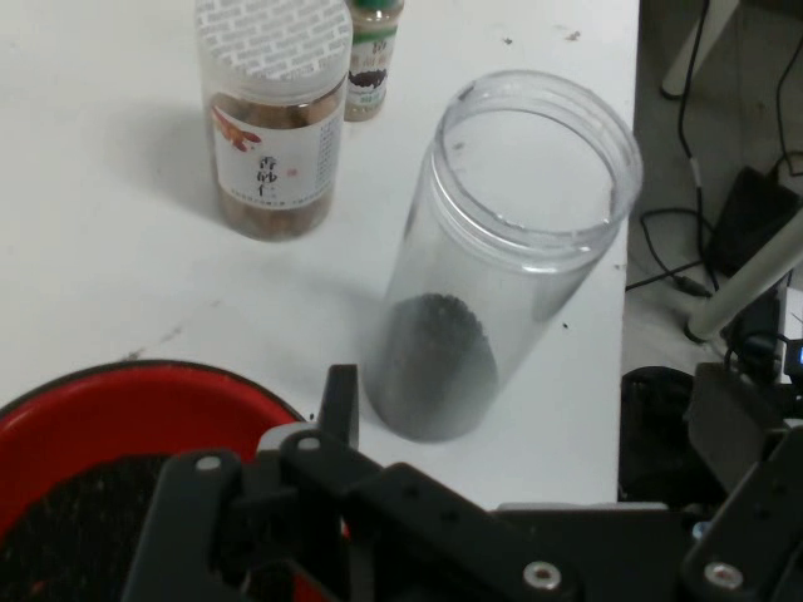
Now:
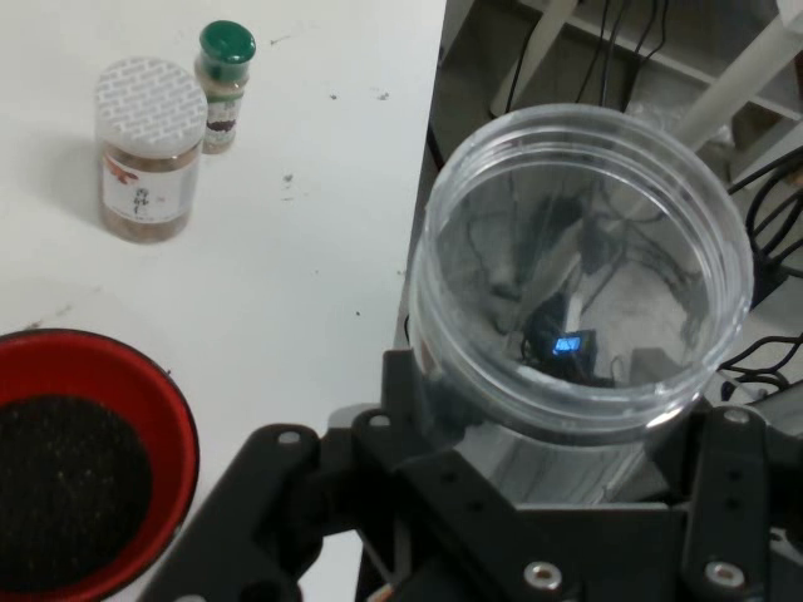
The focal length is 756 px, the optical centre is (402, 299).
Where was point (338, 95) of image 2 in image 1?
[513, 39]
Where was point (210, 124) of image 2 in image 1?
[353, 76]
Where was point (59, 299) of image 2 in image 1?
[165, 318]
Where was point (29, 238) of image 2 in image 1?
[127, 240]
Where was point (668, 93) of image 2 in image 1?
out of view
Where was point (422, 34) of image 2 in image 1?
out of view
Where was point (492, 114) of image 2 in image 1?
[664, 92]
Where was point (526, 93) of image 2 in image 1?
[705, 65]
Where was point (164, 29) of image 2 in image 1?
out of view
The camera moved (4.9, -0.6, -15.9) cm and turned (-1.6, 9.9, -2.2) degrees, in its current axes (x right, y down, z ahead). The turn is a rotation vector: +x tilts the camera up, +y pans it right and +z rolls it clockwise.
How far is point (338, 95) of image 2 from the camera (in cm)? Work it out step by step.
Match in image 1: (513, 39)
Lens distortion: small
Corrected for the turn = (513, 39) rotated by (1.6, -9.9, 2.2) degrees = (392, 20)
Parallax in y = 20 - 95 = -75 px
Pixels from centre = 20 - 299 = -279 px
Depth = (focal length * move down - pixels from centre * move ahead) / parallax = (756 * (-0.6) - (-279) * (-15.9)) / (-75) = (-453.6 - 4436.1) / (-75) = -4889.7 / (-75) = 65.2 cm
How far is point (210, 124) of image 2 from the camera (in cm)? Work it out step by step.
Match in image 1: (353, 76)
Lens distortion: small
Corrected for the turn = (353, 76) rotated by (1.6, -9.9, 2.2) degrees = (227, 42)
Parallax in y = 42 - 124 = -82 px
Pixels from centre = 42 - 299 = -257 px
Depth = (focal length * move down - pixels from centre * move ahead) / parallax = (756 * (-0.6) - (-257) * (-15.9)) / (-82) = (-453.6 - 4086.3) / (-82) = -4539.9 / (-82) = 55.4 cm
